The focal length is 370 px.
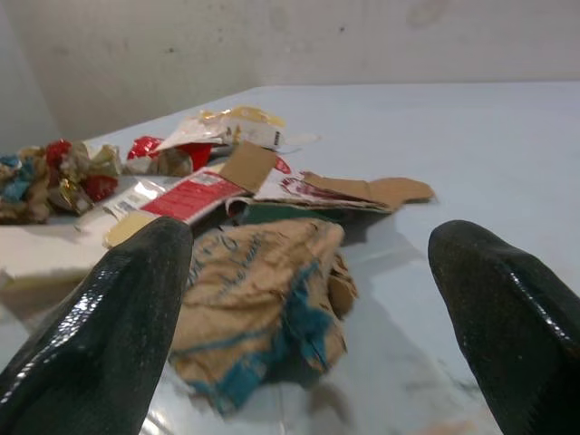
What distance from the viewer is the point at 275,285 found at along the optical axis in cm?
17.9

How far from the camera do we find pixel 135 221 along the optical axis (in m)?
0.31

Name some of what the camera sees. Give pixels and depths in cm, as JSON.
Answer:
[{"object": "brown paper bag", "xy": [263, 291], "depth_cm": 17.9}]

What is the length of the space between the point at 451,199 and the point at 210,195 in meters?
0.20

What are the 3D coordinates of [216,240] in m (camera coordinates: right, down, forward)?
(-0.042, 0.015, 0.218)

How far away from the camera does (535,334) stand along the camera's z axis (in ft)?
0.20

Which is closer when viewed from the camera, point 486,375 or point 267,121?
point 486,375

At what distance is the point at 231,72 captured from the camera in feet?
3.31

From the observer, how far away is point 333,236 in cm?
16.3

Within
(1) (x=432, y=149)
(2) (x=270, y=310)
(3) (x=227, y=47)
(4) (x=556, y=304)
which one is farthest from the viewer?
(3) (x=227, y=47)

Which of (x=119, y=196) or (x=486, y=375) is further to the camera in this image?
(x=119, y=196)

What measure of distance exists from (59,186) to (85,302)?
34.4 cm

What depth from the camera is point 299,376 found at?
0.17 m

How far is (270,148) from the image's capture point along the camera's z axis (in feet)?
1.52

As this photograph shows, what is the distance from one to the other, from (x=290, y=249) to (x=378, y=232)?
94 millimetres

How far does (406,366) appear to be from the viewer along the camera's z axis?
17.1cm

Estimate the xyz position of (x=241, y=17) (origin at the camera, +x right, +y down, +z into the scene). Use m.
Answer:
(-0.117, -0.500, 0.922)

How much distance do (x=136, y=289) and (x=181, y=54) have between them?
1.16 meters
